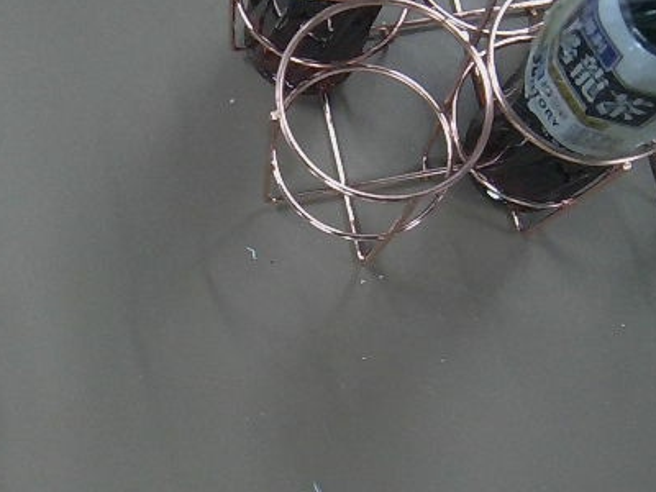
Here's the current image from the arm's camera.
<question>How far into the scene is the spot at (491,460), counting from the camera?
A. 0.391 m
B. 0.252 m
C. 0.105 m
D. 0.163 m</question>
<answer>A</answer>
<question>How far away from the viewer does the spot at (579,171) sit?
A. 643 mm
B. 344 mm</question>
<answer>B</answer>
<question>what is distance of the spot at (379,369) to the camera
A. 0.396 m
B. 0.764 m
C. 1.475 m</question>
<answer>A</answer>
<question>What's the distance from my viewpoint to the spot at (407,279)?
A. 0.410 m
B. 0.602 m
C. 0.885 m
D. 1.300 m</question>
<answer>A</answer>
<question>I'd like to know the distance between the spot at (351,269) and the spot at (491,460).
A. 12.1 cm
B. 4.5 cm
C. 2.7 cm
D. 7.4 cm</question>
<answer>A</answer>
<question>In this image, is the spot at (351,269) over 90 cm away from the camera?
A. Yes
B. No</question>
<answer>B</answer>
